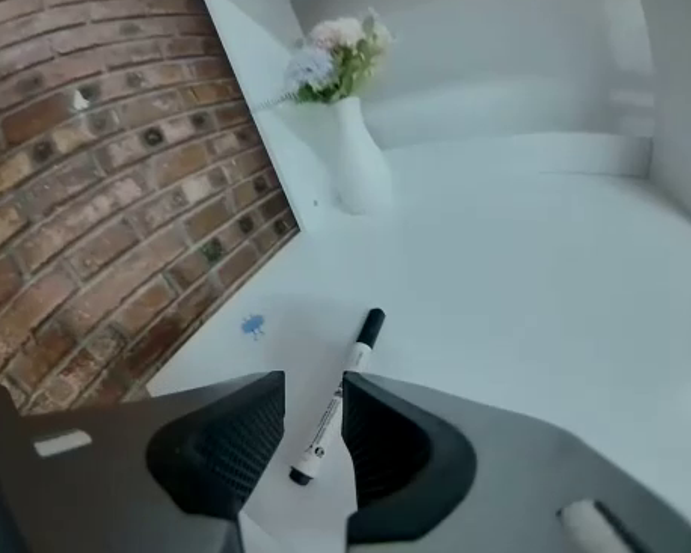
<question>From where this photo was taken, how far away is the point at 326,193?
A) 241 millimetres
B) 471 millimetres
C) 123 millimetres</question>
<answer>B) 471 millimetres</answer>
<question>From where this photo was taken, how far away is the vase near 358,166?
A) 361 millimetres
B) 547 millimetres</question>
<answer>A) 361 millimetres</answer>
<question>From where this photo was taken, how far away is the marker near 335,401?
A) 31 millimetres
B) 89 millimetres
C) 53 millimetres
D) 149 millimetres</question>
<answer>D) 149 millimetres</answer>
